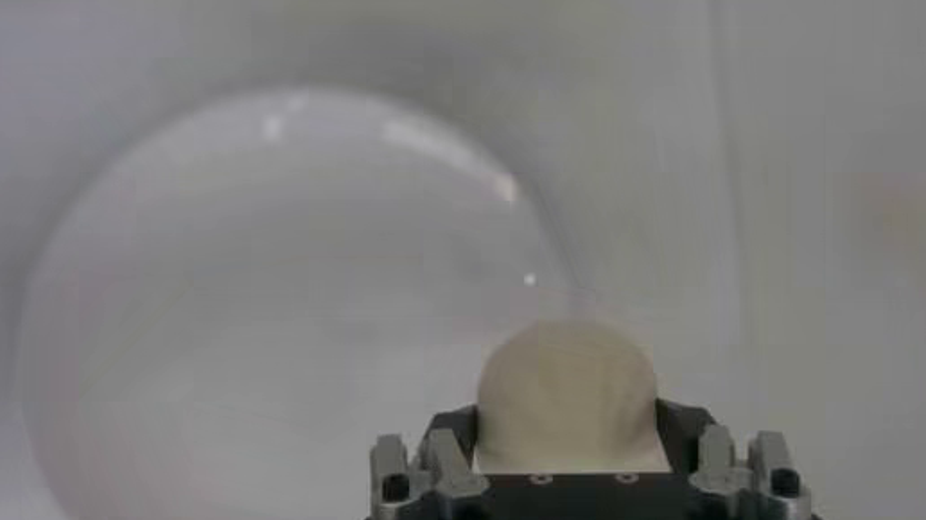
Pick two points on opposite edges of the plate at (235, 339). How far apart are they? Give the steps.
Physical size ≈ 22.6 cm
Edges: (86, 195), (406, 435)
Apparent size = √((406 − 86)² + (435 − 195)²) = 400 px
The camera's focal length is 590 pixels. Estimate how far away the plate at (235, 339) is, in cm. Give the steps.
Depth = focal length × physical size ÷ apparent size = 590 × 22.6 ÷ 400 = 33.3 cm
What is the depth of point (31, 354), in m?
0.30
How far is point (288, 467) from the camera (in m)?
0.36
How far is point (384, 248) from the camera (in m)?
0.39
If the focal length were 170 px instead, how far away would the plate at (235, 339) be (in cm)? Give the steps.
Depth = focal length × physical size ÷ apparent size = 170 × 22.6 ÷ 400 = 9.6 cm
